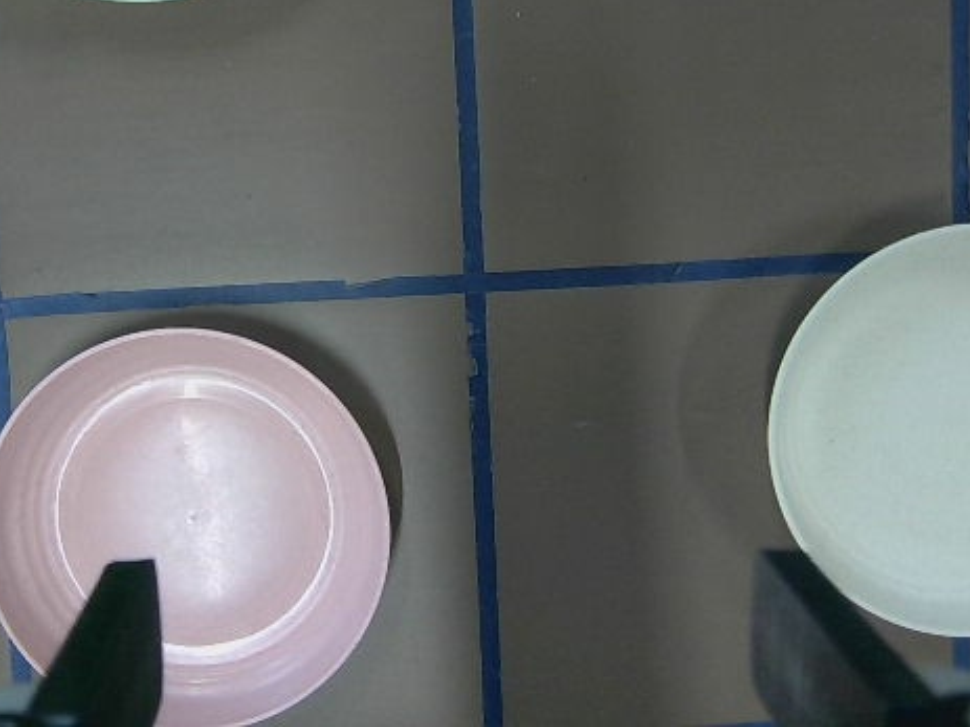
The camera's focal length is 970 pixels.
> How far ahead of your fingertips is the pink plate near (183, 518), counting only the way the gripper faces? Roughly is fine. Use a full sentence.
In the pointing direction, the distance still to close between the jaws and the pink plate near (183, 518) is 33 cm.
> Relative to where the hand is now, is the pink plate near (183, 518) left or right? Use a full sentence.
Relative to my fingers, the pink plate near (183, 518) is on my left.
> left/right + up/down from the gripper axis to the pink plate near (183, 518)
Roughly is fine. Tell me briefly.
Move 11 cm left and 13 cm down.
